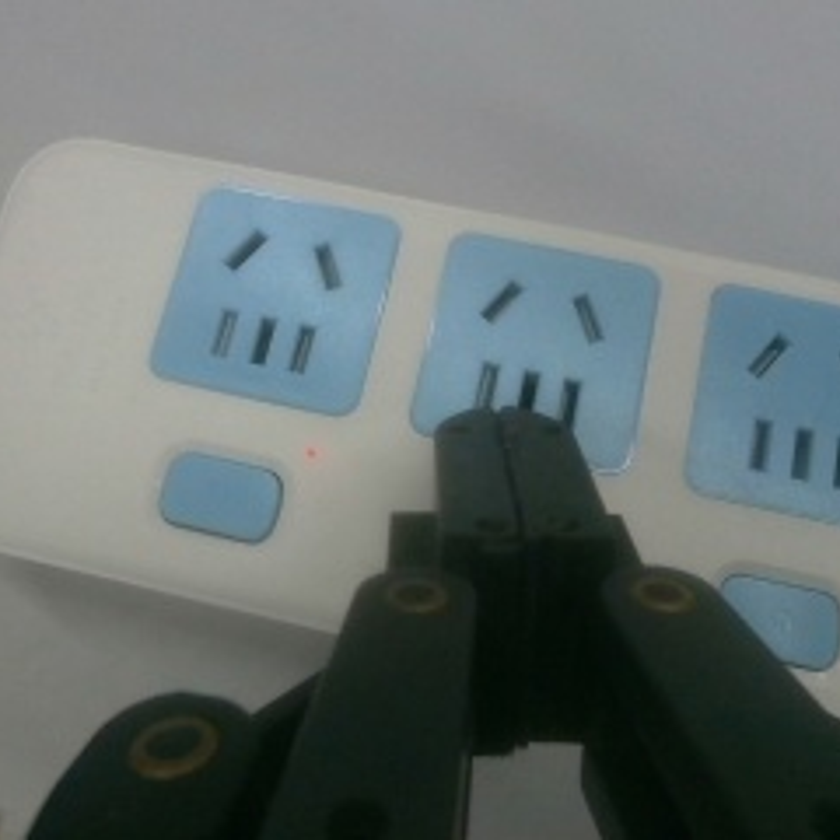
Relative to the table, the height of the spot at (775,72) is 0 mm.
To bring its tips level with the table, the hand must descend 32 mm.
